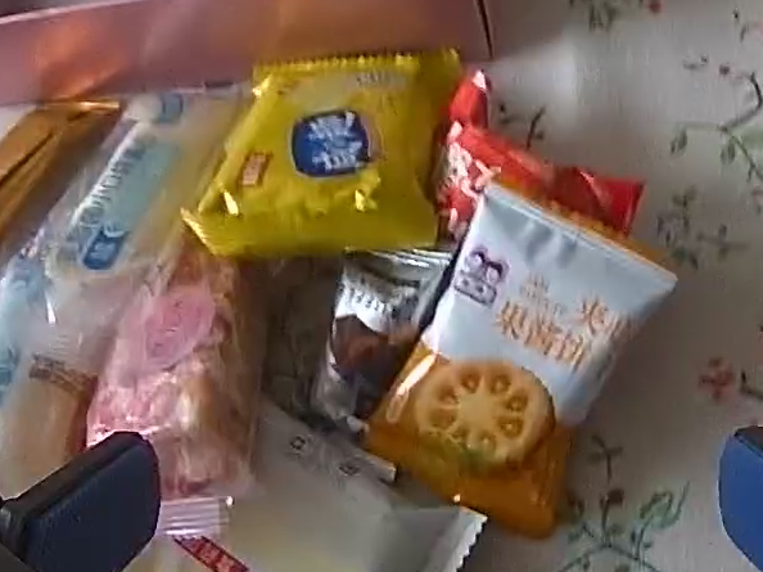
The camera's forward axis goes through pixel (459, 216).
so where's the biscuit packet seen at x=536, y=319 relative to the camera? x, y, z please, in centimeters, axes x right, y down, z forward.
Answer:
(2.1, 2.4, 21.4)
